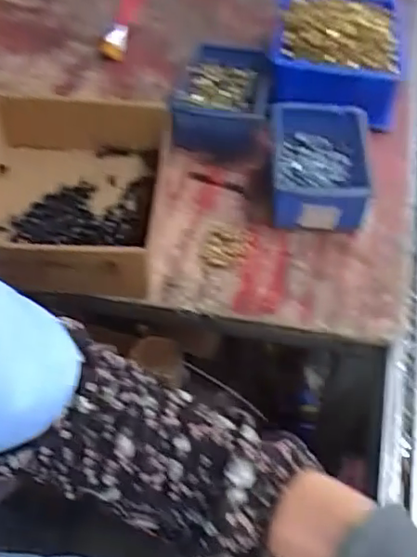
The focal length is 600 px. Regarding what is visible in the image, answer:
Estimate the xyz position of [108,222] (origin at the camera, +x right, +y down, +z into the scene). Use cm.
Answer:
(-9.5, -4.9, 59.6)

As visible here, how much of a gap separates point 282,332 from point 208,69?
36.4cm

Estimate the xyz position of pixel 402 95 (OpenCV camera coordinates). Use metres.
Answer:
(0.222, -0.203, 0.709)

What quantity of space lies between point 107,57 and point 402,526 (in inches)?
28.58

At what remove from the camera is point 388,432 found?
47.6 cm

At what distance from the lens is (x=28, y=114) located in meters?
0.655

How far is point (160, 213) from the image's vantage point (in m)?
0.619

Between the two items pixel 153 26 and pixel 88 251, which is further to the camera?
pixel 153 26

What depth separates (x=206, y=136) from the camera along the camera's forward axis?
2.206ft

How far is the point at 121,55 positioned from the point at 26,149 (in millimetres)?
230

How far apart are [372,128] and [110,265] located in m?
0.382

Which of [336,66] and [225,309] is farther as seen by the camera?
[336,66]

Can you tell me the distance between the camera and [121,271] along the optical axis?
0.505 m

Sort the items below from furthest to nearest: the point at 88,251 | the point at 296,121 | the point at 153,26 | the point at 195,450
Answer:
the point at 153,26 > the point at 296,121 > the point at 88,251 > the point at 195,450

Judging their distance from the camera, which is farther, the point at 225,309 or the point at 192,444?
the point at 225,309

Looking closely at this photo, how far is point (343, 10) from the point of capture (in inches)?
29.27

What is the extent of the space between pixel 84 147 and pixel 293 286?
0.283 metres

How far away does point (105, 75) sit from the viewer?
2.692 feet

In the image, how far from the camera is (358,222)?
58.7 centimetres

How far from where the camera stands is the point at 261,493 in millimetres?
285

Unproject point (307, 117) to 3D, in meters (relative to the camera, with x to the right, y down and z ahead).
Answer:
(0.106, -0.163, 0.657)

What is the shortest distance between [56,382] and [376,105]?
0.528 m

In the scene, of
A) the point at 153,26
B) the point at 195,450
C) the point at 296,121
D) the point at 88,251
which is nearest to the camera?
the point at 195,450
